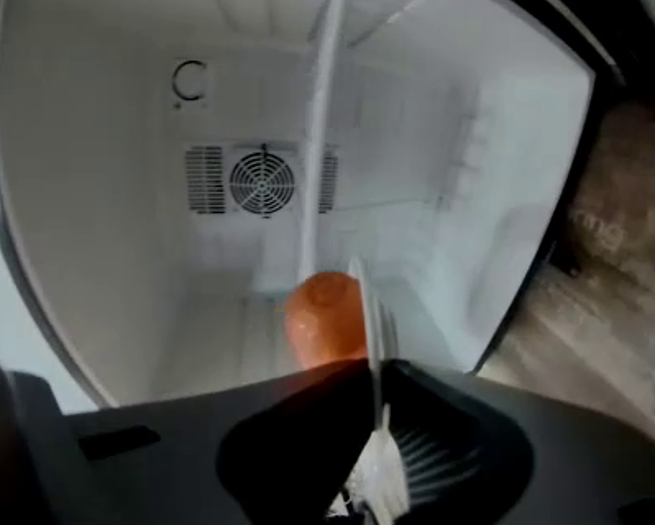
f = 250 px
Determine whether the point at <370, 120> is positioned at a distance of less than 20 centimetres from the camera. no
Tell me how far it is between the point at <434, 145> and the point at <370, 120>. approx. 10.0 centimetres
In three-dimensional space, how far apart are the point at <491, 145> and the point at <467, 117>? approx. 6.0 centimetres
